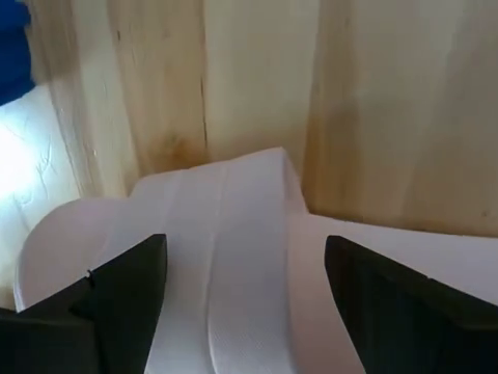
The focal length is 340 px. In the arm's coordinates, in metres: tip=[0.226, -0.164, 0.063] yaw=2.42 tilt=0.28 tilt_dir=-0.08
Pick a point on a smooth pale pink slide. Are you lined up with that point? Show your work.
Smooth pale pink slide: at (234, 259)
Where the gripper would land: (247, 248)
Offset right in the picture ≈ -0.004 m
Offset up in the picture ≈ -0.002 m
Picture right, in the arm's axes = (cos(yaw), sin(yaw)) = (cos(2.42), sin(2.42)) = (-0.751, 0.661)
Picture up, in the arm's axes = (-sin(yaw), cos(yaw)) = (-0.661, -0.751)
Move = offset right × picture right + offset up × picture up = -0.004 × (-0.751, 0.661) + (-0.002) × (-0.661, -0.751) = (0.004, -0.001) m
New position = tip + move = (0.226, -0.164) + (0.004, -0.001) = (0.230, -0.165) m
Distance to move = √(0.004² + (-0.001)²) = 0.004 m
Lined up (within 0.02 m)? 0.004 < 0.02, so yes
